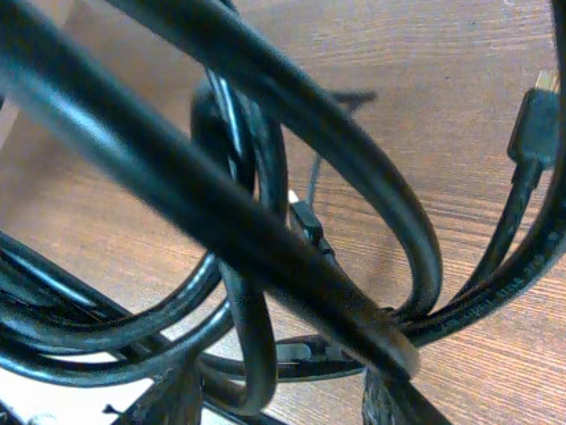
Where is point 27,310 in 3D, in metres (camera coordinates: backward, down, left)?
(-0.106, 0.024, 0.064)

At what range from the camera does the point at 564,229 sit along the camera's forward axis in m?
0.073

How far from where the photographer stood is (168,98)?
60.6cm

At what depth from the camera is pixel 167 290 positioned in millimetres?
467

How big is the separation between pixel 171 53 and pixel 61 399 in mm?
489

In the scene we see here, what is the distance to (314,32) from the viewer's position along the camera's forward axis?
0.493 meters

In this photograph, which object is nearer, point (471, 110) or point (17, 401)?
point (471, 110)

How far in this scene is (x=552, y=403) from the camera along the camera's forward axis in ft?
0.838

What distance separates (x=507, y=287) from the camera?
87mm

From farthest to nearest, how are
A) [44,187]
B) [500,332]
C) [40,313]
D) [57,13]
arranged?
[57,13]
[44,187]
[500,332]
[40,313]

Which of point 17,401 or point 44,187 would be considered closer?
point 17,401

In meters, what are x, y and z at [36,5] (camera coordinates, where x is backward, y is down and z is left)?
(-0.889, -0.426, 0.510)

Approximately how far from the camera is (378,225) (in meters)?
0.360

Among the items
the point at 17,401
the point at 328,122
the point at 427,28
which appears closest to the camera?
the point at 328,122

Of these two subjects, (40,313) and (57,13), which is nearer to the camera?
(40,313)

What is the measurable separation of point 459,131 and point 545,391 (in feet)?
0.657

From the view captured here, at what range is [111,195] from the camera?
593 mm

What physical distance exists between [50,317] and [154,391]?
4.9 cm

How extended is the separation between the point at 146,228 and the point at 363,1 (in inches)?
14.19

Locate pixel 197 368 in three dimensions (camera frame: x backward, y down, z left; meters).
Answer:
(-0.088, 0.032, 0.017)

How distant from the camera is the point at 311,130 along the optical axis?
0.203 feet

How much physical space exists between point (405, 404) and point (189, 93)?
56.7cm

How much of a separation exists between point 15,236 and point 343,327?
2.547 feet
